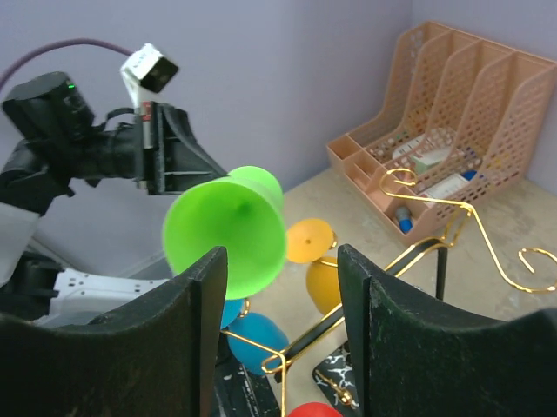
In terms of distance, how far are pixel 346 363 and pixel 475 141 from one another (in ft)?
1.796

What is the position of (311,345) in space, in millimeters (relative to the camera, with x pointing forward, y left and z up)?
(386, -30, -150)

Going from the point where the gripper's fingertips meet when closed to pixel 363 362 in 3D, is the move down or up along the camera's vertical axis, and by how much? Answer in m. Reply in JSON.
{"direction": "down", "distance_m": 0.028}

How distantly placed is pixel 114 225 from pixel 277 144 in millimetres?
459

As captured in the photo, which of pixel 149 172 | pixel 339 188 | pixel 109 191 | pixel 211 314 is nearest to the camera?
pixel 211 314

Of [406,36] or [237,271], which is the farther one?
[406,36]

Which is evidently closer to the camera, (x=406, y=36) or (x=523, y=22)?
(x=523, y=22)

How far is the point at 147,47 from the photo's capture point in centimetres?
36.1

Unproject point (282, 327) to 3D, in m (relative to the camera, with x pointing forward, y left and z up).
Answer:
(0.708, 0.004, -0.237)

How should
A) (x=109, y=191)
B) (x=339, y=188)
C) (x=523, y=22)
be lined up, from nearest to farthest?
(x=523, y=22) → (x=109, y=191) → (x=339, y=188)

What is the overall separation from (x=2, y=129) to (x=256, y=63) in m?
0.499

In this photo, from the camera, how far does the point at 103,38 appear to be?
0.605 m

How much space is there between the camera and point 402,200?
29.89 inches

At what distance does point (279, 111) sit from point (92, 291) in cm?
56.4

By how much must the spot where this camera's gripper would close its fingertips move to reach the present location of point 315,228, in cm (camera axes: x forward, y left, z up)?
(33.3, -4.5, -0.5)

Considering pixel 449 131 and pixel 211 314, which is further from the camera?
pixel 449 131

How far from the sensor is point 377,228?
793mm

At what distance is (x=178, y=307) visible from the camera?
0.269 ft

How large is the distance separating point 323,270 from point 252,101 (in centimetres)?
47.2

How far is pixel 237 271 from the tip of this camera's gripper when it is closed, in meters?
0.104

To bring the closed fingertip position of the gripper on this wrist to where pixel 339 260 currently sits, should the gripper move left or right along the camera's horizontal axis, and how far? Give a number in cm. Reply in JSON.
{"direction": "right", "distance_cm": 2.4}

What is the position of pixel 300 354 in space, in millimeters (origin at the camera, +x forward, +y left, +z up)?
(385, -18, -160)

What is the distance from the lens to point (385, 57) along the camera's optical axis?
0.875 metres

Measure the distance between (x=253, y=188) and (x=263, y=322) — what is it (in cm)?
34.6

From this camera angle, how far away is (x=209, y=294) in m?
0.107

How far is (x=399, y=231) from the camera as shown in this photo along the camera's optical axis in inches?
28.47

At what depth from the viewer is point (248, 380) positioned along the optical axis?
2.163ft
